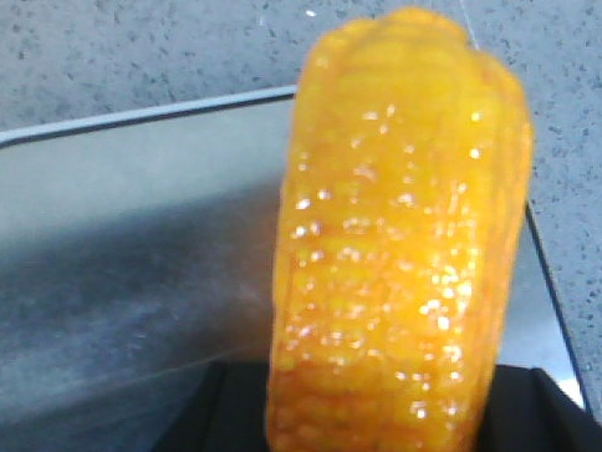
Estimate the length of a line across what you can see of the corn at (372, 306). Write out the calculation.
True size ≈ 3.7 cm
Opposite edges: (272, 292), (503, 325)
Apparent size = √((503 − 272)² + (325 − 292)²) = 233 px
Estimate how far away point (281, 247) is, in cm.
9.1
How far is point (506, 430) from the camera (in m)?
0.096
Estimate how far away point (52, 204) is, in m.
0.131
